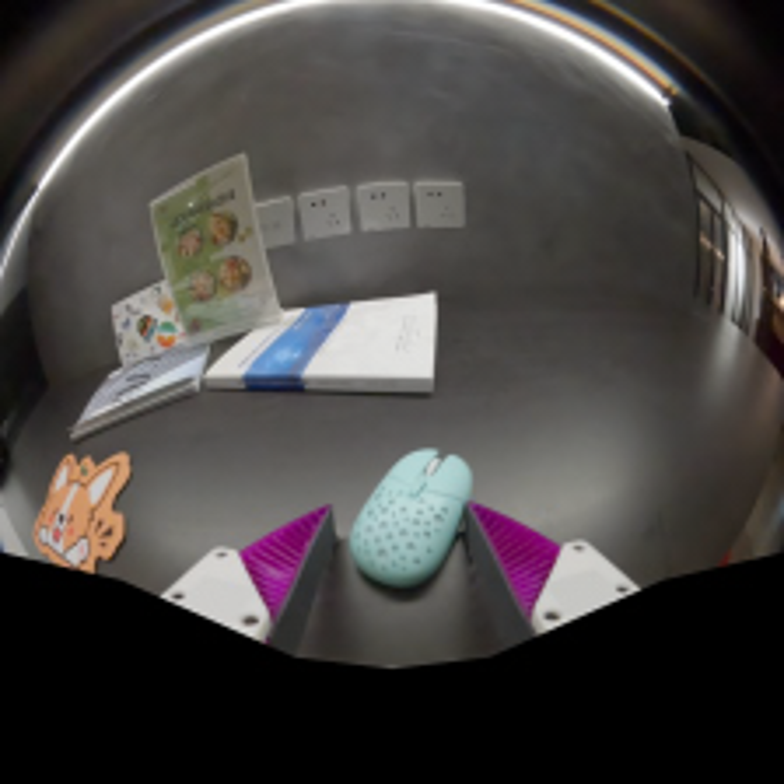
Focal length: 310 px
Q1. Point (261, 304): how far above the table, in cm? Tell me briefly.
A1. Measured up from the table, point (261, 304) is at 6 centimetres.

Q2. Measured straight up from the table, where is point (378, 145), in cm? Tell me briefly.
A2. Relative to the table, the height of point (378, 145) is 31 centimetres.

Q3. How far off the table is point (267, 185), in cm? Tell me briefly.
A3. Point (267, 185) is 27 centimetres above the table.

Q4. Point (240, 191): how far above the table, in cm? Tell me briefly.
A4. Measured up from the table, point (240, 191) is at 26 centimetres.

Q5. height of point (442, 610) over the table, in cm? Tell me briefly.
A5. Measured up from the table, point (442, 610) is at 0 centimetres.

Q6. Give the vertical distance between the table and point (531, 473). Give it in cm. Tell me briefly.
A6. Relative to the table, the height of point (531, 473) is 0 centimetres.

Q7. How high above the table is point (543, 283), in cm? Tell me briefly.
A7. Relative to the table, the height of point (543, 283) is 3 centimetres.

